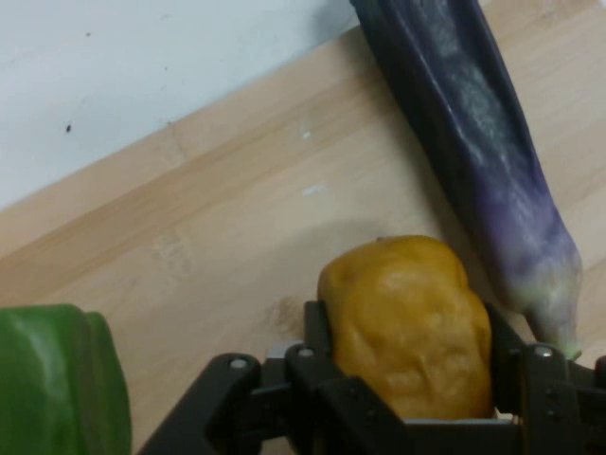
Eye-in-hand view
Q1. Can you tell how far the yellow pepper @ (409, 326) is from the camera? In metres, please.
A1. The yellow pepper @ (409, 326) sits about 0.154 m away.

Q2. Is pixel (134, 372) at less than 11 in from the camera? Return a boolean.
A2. true

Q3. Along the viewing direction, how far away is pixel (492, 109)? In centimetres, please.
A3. That's 20.8 cm.

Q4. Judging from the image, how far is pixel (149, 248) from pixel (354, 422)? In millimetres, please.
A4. Somewhere around 157 mm.

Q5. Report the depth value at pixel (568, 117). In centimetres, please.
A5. Somewhere near 24.5 cm.

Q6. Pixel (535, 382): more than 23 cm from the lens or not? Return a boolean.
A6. false

